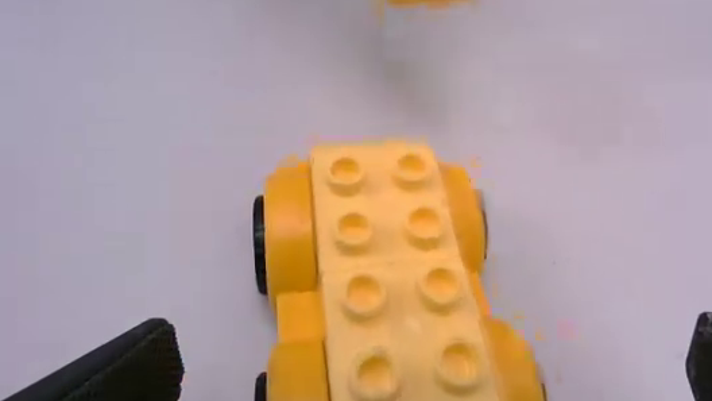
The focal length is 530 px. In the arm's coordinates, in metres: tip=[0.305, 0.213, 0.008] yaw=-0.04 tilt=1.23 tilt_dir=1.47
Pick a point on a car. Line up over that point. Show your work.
Car: at (387, 296)
Spot straight below the gripper: (426, 364)
Gap right in the picture ≈ -0.009 m
Gap up in the picture ≈ 0.014 m
Picture right, in the arm's axes = (cos(yaw), sin(yaw)) = (cos(-0.04), sin(-0.04)) = (0.999, -0.040)
Picture up, in the arm's axes = (-sin(yaw), cos(yaw)) = (0.040, 0.999)
Move = gap right * picture right + gap up * picture up = -0.009 * (0.999, -0.040) + 0.014 * (0.040, 0.999) = (-0.008, 0.014) m
Goal = tip + move = (0.305, 0.213) + (-0.008, 0.014) = (0.297, 0.227) m
Length of the move = sqrt((-0.008)^2 + 0.014^2) = 0.016 m
Lined up to begin with (within 0.02 m)? 0.016 < 0.02, so yes
